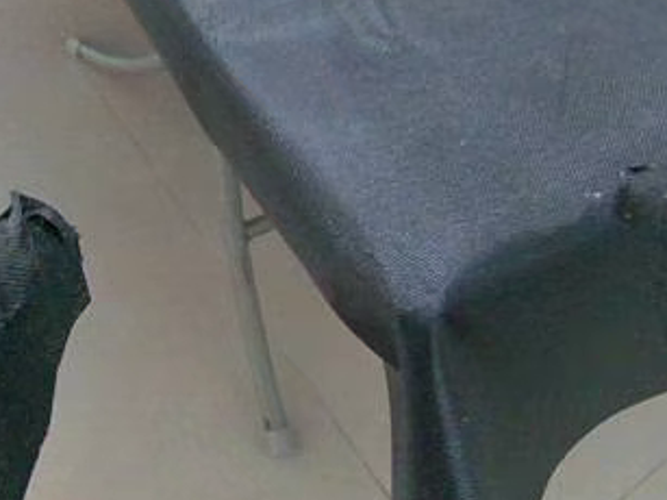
Of the spot at (385, 9) and the spot at (455, 398), the one farther from the camera is the spot at (385, 9).
In this image, the depth of the spot at (233, 429) is roughly eighty-four centimetres.
From the camera's viewpoint, the closer of the spot at (392, 198) and the spot at (385, 31) is the spot at (392, 198).
The distance separating the spot at (368, 281) and the spot at (385, 31) is roughly six centimetres.
The distance from the camera to the spot at (531, 88) is seventeen centimetres.
